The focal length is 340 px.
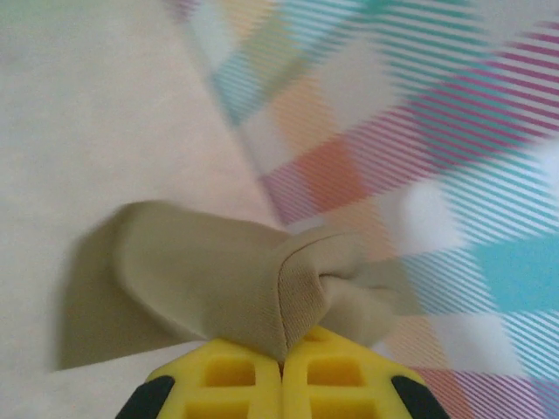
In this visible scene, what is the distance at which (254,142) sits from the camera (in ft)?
1.729

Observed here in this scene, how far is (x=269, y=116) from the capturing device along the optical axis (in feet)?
1.603

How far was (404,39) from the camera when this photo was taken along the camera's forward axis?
1.119 feet

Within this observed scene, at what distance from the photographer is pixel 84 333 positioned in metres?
0.347

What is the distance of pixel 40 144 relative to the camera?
14.30 inches

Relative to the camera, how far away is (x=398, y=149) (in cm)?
39.0

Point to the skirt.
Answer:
[201,271]

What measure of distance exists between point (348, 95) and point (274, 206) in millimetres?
215

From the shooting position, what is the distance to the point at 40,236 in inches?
13.52

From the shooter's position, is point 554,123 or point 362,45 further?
point 362,45

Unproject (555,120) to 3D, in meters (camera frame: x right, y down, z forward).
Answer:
(0.240, -0.078, 0.291)

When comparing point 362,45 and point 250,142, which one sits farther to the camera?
point 250,142

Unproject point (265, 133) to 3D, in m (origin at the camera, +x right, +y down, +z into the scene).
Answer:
(-0.014, -0.113, 0.506)

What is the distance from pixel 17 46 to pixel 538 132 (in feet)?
1.746

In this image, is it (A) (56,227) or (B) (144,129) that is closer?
(A) (56,227)

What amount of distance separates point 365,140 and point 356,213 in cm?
10.0

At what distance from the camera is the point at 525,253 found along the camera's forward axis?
34.7cm

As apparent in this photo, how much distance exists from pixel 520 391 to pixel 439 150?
0.312 meters
